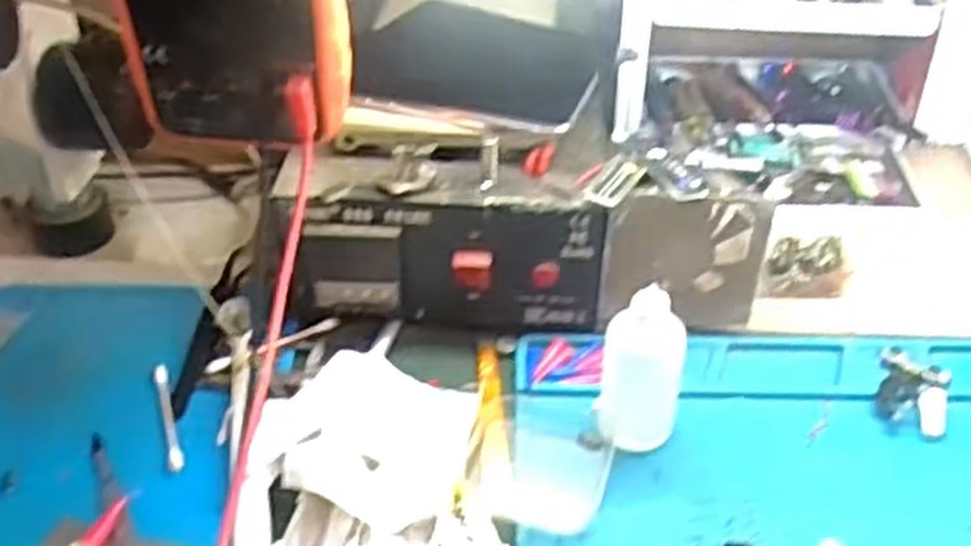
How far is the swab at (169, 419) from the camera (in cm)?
46.6
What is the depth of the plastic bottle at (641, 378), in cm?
43.6
